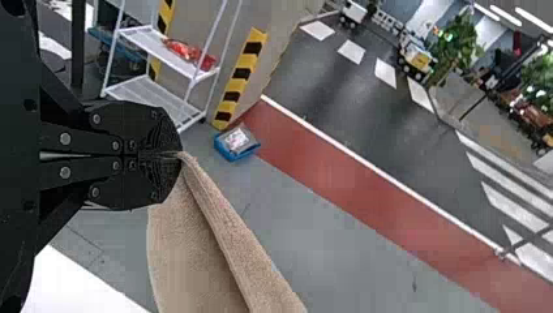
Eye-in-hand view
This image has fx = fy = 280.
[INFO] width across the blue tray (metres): 0.28
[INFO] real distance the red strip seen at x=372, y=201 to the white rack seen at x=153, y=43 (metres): 2.05
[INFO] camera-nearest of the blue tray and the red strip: blue tray
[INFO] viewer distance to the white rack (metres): 1.73
